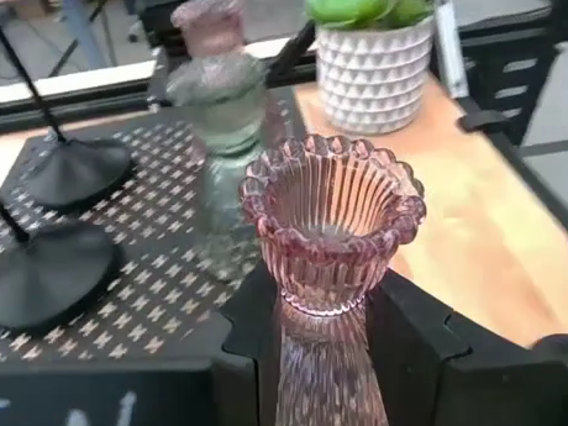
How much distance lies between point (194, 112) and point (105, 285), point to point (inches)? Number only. 4.1
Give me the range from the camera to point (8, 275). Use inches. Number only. 7.9
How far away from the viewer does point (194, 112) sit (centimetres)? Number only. 15.1
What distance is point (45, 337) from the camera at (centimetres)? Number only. 18.5
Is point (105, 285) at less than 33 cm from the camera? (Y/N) Y
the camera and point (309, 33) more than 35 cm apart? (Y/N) Y
